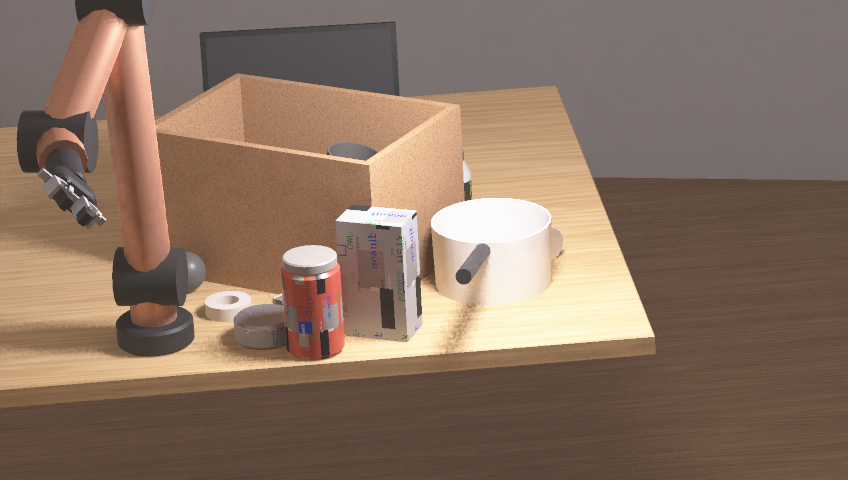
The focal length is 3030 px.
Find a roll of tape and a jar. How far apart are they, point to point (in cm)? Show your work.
Roll of tape: pixel (226, 305), depth ≈ 422.2 cm
Jar: pixel (312, 302), depth ≈ 404.5 cm
Gap in the image plane ≈ 12.7 cm
Depth gap = 422.2 − 404.5 = 17.7 cm
Straight-line distance = √(gap in the image plane² + depth gap²) = √(12.7² + 17.7²) = 21.8 cm
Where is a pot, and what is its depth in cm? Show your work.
Location: (492, 251)
Edges: (433, 251), (551, 251)
Apparent size = 551 − 433 = 118 px
Actual size ≈ 16.6 cm
Depth = focal length × actual size / apparent size = 3030 × 16.6 / 118 = 426.3 cm
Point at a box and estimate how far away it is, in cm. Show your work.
Location: (379, 272)
Edges: (375, 207), (382, 338)
Apparent size = √((382 − 375)² + (338 − 207)²) = 131 px
Actual size ≈ 18.0 cm
Depth = focal length × actual size / apparent size = 3030 × 18.0 / 131 = 416.3 cm
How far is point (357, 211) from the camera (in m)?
4.115
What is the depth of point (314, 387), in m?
5.792
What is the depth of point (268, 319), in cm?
413.0
